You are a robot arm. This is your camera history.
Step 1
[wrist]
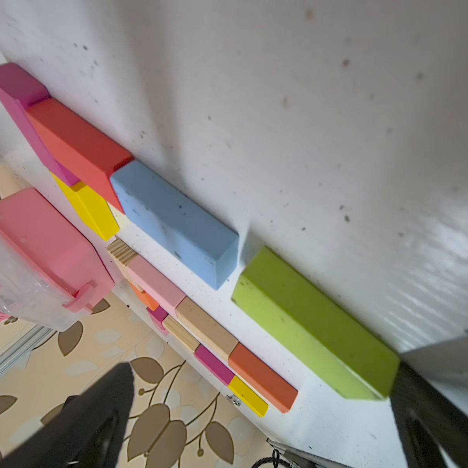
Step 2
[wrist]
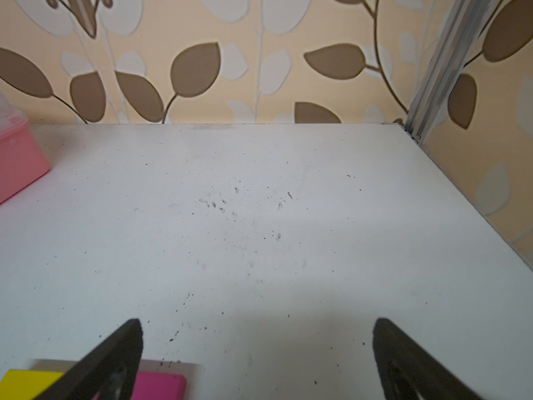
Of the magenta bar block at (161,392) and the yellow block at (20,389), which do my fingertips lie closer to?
The magenta bar block

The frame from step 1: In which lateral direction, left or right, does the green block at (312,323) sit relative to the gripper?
Right

